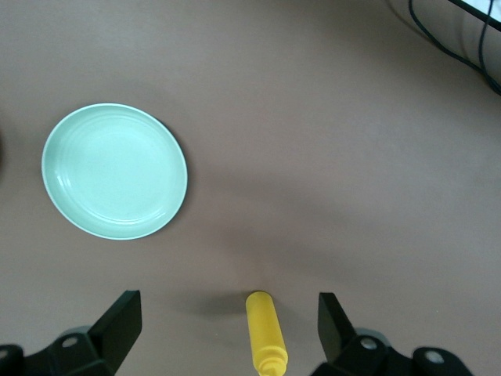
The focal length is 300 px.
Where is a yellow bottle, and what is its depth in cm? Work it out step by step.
Position in the image: (266, 333)
Edges: (249, 336), (281, 332)
Size in the image = √((281 − 249)² + (336 − 332)²) = 32 px
Actual size ≈ 4.7 cm
Distance from the camera = focal length × actual size ÷ size in the image = 300 × 4.7 ÷ 32 = 44.1 cm
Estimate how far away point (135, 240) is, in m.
0.487
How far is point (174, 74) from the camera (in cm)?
42.9
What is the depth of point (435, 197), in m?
0.520
